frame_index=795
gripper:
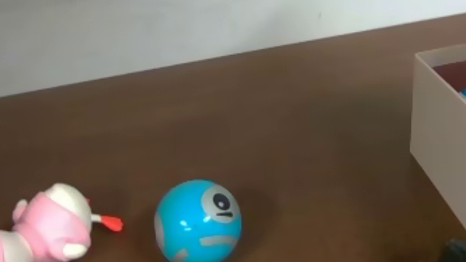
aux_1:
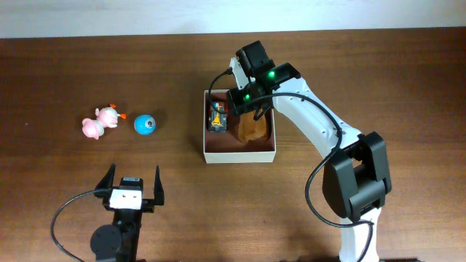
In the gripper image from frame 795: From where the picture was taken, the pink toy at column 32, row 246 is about 12.6 in away.
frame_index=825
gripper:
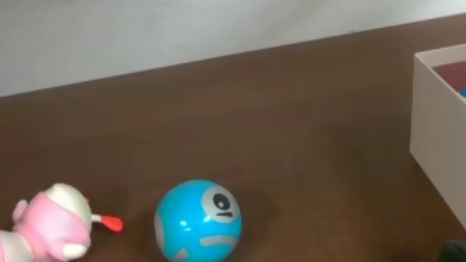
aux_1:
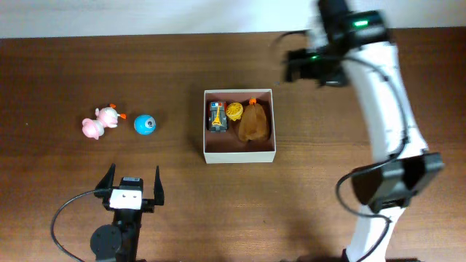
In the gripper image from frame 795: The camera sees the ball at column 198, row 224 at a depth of 11.4 in.
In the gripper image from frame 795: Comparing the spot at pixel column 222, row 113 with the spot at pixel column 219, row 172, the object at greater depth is the spot at pixel column 222, row 113.
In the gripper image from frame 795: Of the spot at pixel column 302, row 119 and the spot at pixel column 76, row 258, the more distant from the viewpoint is the spot at pixel column 302, row 119.
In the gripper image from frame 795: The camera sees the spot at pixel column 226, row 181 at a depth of 15.7 in.
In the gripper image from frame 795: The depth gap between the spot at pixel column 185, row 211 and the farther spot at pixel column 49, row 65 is 12.7 in.
